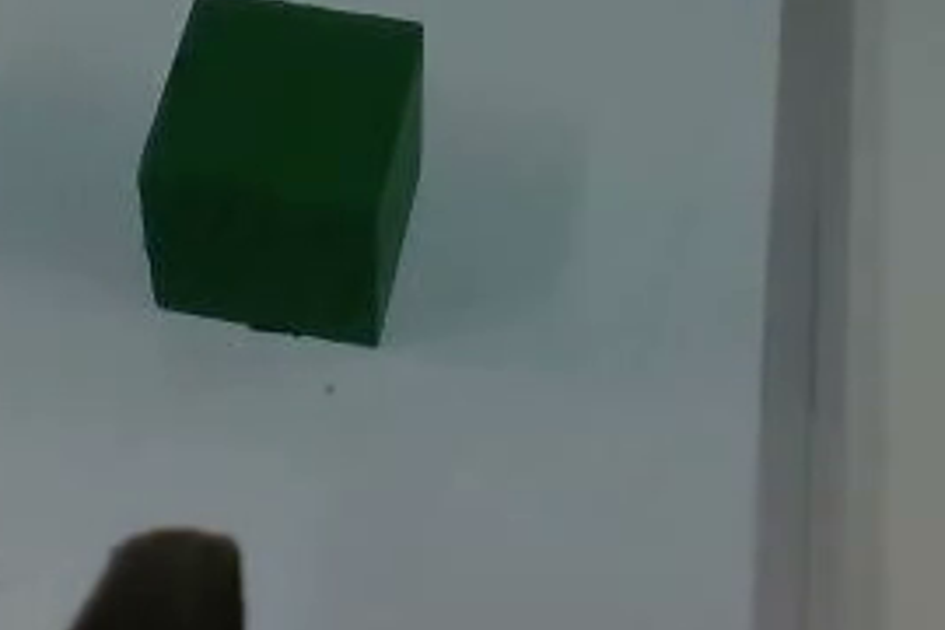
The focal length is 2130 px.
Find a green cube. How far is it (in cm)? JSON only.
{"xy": [288, 127], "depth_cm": 41.1}
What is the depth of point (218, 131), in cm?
41.1
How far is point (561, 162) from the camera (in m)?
0.468
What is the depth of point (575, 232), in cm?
45.5
